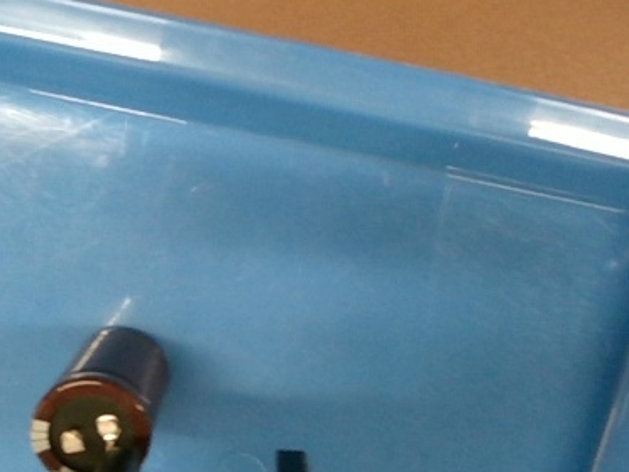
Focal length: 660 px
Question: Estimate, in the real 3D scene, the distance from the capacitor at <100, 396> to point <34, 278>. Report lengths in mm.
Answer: I'd say 59 mm.

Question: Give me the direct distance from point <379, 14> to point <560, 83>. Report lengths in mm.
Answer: It's about 58 mm.

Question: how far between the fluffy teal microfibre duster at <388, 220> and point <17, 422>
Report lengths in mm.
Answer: There isn't a fluffy teal microfibre duster in this view.

